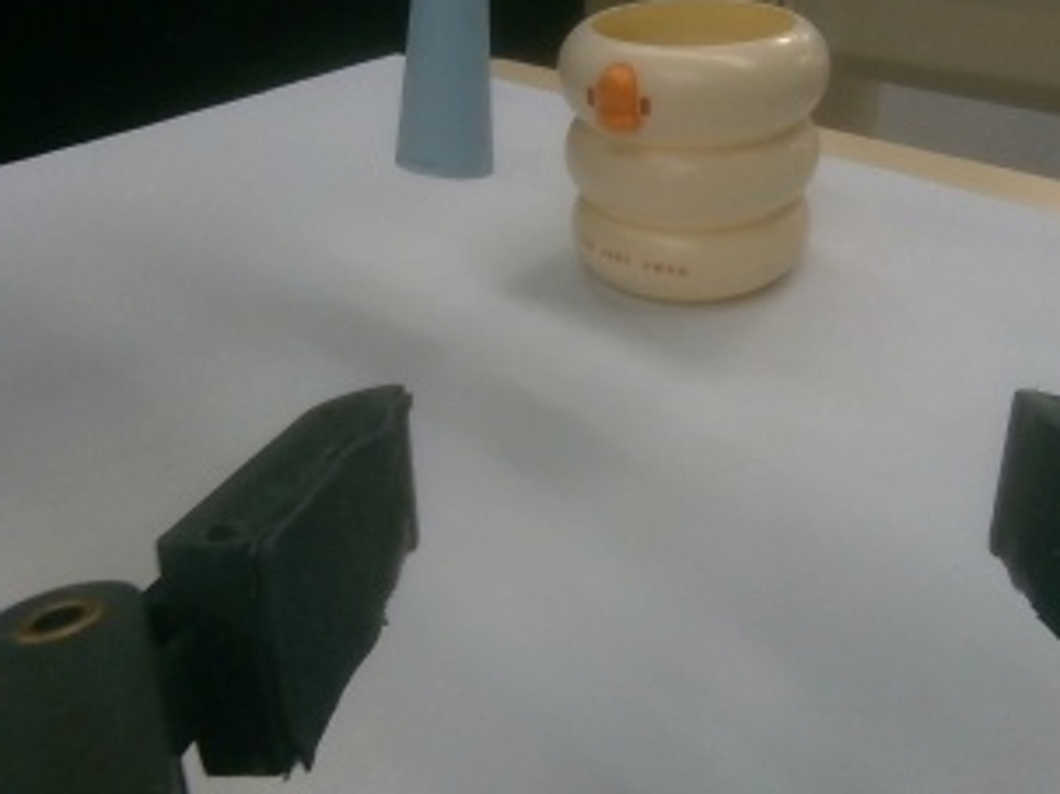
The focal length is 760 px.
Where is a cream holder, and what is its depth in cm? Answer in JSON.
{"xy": [690, 71], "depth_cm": 25.7}
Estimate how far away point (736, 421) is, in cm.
25.8
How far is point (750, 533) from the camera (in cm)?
21.9
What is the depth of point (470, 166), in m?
0.236
